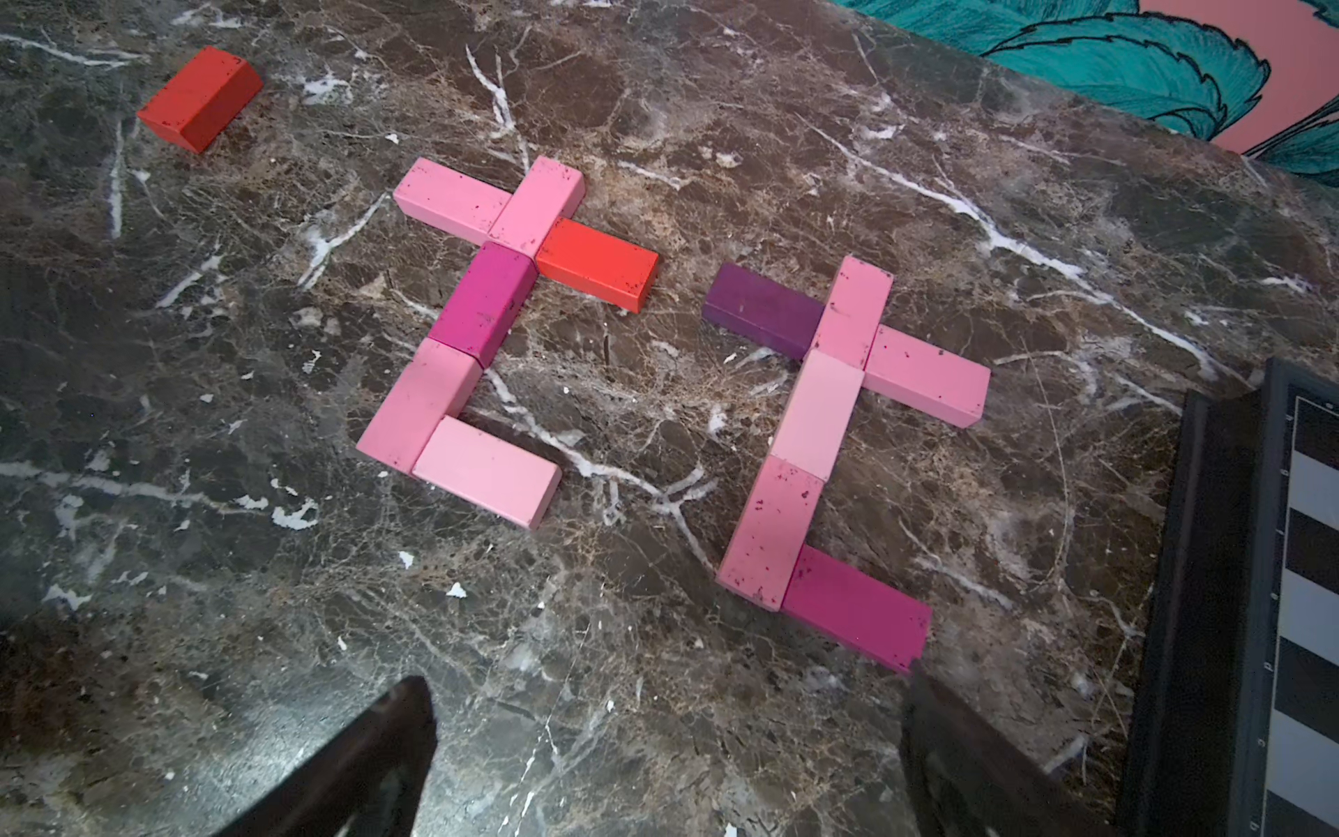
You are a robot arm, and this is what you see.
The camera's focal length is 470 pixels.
Query: Could you tell me how long the lone red block seen at (200, 99) is in the real world? Roughly is fine.
Result: 6 cm
Query: How far away does the lone red block seen at (200, 99) sit from the point where this was shot? Roughly is fine.
Result: 27 cm
